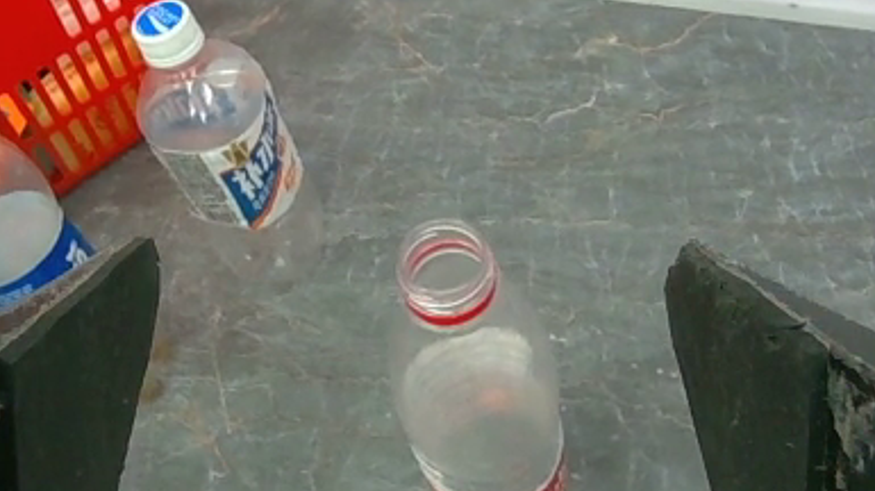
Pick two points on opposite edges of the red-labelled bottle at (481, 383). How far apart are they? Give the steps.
Physical size ~ 5.9 cm
Edges: (396, 394), (554, 375)
Size in pixels = sqrt((554 - 396)**2 + (394 - 375)**2) = 159 px
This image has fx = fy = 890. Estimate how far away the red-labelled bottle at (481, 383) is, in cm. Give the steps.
Distance = focal length * physical size / size in pixels = 890 * 5.9 / 159 = 33.0 cm
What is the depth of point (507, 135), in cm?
60.5
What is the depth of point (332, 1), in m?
0.734
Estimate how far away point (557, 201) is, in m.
0.562
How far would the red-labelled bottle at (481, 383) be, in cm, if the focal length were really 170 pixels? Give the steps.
Distance = focal length * physical size / size in pixels = 170 * 5.9 / 159 = 6.3 cm
